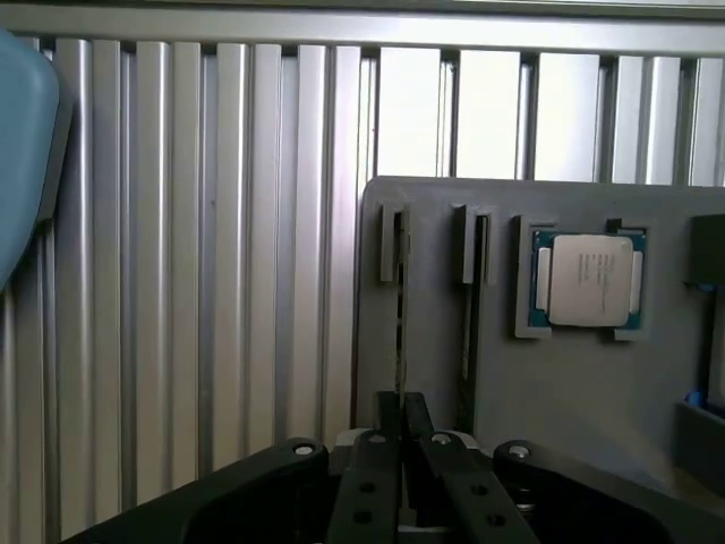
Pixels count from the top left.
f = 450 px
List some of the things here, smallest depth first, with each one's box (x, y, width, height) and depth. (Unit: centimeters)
black plastic part: [494, 441, 231, 103], 8.8 cm
black plastic part: [63, 439, 264, 105], 9.1 cm
blue plastic object: [0, 29, 70, 262], 18.7 cm
black plastic part: [379, 204, 25, 78], 19.7 cm
black plastic part: [453, 205, 24, 79], 19.7 cm
silver CPU processor: [536, 235, 106, 93], 20.4 cm
black plastic part: [686, 214, 39, 72], 20.6 cm
black plastic part: [675, 402, 50, 93], 20.6 cm
black plastic part: [607, 218, 53, 124], 20.7 cm
blue plastic object: [685, 391, 20, 17], 21.9 cm
gray plastic tray: [356, 178, 369, 314], 22.1 cm

